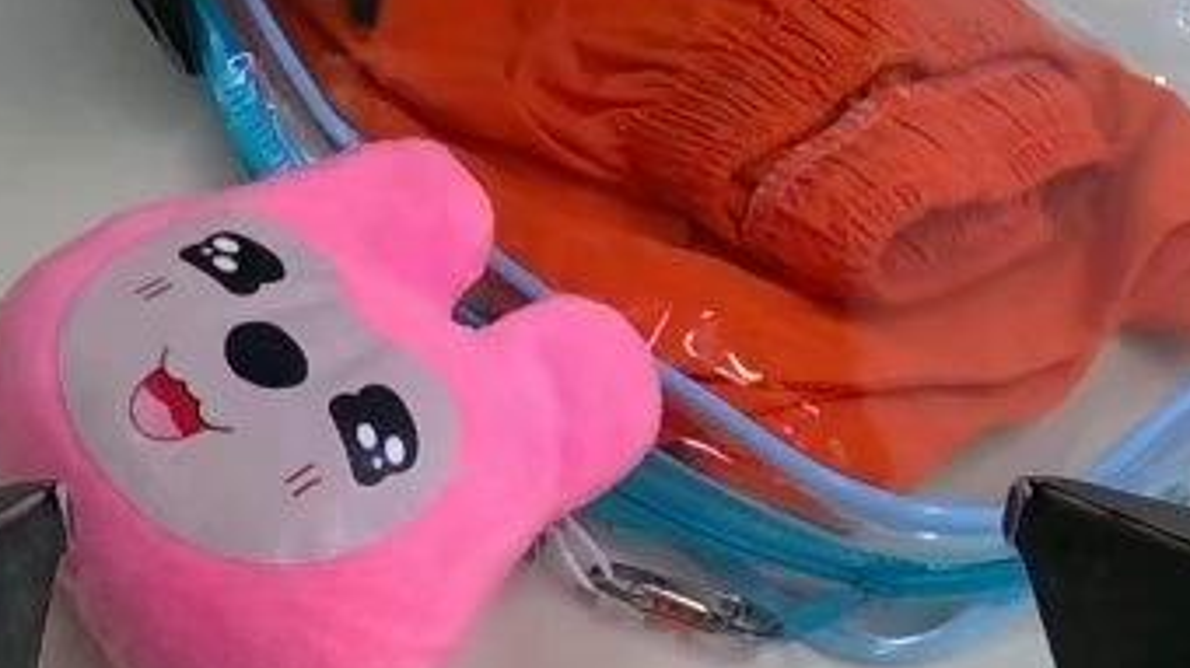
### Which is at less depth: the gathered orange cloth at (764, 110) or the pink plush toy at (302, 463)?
the pink plush toy

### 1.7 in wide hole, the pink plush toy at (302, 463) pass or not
no

